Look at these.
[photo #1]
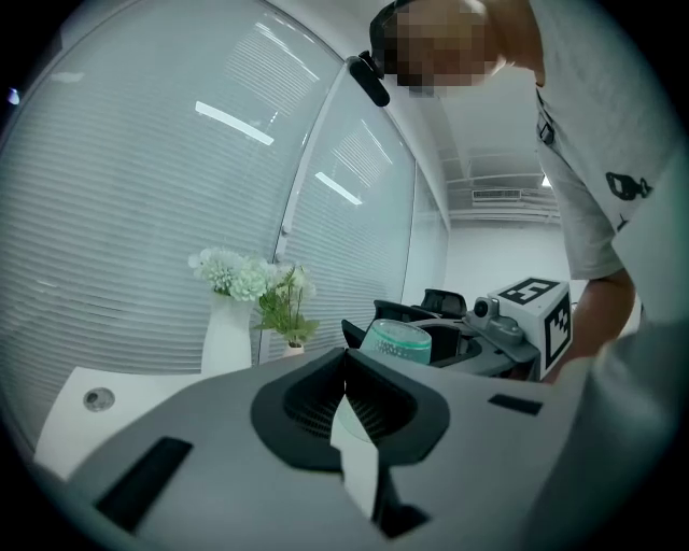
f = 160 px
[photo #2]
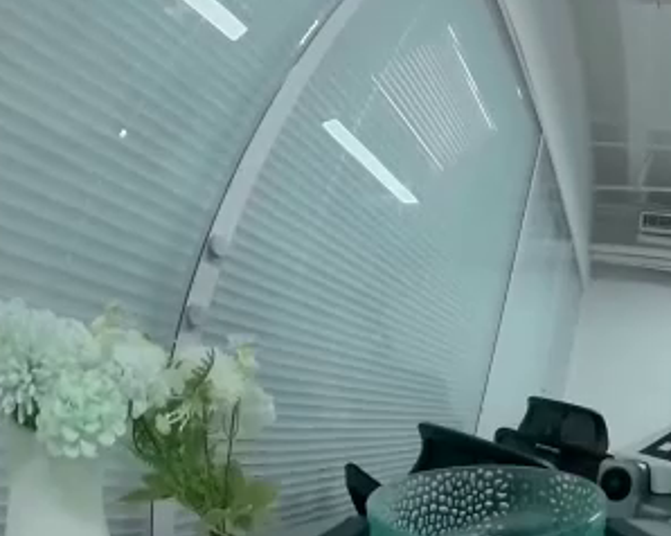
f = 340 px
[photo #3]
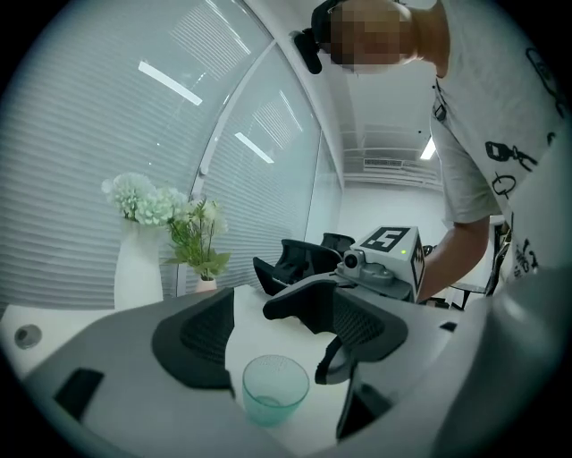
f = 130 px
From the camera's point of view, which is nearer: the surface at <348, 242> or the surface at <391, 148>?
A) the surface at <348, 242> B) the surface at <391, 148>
A
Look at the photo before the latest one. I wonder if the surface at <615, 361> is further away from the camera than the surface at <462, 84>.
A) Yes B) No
A
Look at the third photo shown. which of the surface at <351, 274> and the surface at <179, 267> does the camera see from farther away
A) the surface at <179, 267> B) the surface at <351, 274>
A
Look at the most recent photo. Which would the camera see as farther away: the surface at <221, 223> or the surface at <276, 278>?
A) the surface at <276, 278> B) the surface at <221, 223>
A
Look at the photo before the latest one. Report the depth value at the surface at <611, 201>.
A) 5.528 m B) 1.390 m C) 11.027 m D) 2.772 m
D
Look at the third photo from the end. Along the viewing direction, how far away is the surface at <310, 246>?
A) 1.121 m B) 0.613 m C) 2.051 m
B
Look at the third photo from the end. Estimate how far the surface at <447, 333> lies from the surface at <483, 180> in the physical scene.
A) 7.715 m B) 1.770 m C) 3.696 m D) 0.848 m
C
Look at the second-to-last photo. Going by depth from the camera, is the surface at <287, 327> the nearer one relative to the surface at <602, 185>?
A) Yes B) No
A
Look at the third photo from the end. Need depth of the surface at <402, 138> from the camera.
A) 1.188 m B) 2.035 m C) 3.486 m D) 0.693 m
A
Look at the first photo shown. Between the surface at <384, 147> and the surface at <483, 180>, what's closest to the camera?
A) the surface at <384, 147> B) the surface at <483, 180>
A
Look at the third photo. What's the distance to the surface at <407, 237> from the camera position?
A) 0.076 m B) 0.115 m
B
